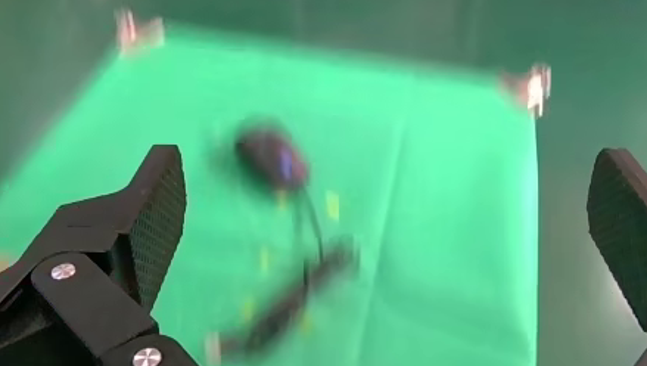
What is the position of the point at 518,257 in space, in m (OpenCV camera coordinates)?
(0.192, 0.073, 0.634)

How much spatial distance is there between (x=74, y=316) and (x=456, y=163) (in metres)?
0.645

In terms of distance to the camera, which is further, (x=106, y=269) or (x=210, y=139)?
(x=210, y=139)

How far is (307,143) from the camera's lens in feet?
2.401

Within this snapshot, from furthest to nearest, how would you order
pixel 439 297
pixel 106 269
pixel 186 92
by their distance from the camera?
1. pixel 186 92
2. pixel 439 297
3. pixel 106 269

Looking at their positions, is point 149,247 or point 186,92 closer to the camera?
point 149,247

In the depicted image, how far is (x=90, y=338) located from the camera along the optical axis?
0.094 m

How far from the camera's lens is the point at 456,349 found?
572mm

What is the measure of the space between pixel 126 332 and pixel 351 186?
23.60 inches

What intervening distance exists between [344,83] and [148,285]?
0.683m

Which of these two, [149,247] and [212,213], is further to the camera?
[212,213]

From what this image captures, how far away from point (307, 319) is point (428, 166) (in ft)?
0.740

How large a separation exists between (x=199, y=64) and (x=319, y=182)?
0.819 ft

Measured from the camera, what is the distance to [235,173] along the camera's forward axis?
705mm

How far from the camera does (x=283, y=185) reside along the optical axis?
27.03 inches

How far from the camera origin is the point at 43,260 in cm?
11.3

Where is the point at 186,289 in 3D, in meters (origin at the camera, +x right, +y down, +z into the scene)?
(-0.127, 0.098, 0.613)

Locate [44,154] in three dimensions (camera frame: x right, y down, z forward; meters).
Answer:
(-0.309, -0.033, 0.724)

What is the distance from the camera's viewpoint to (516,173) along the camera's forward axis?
0.703 m

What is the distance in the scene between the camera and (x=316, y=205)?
676mm

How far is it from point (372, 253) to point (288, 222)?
9.2 cm

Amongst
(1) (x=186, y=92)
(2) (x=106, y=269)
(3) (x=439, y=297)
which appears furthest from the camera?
(1) (x=186, y=92)

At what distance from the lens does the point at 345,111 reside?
0.764 metres
